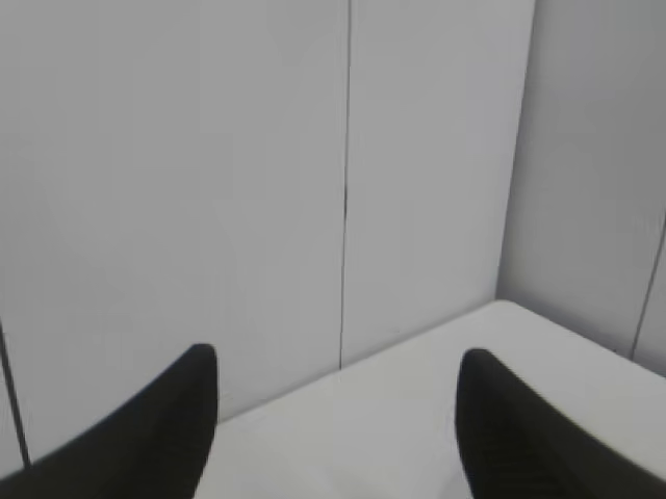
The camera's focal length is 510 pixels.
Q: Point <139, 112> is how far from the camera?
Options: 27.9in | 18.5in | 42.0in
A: 18.5in
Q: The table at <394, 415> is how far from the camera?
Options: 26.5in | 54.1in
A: 26.5in
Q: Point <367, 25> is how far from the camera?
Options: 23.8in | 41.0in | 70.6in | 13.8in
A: 23.8in
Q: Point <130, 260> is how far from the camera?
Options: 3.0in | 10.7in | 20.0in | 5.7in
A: 20.0in
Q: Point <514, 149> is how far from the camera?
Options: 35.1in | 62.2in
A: 35.1in
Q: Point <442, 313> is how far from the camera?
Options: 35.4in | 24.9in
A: 35.4in
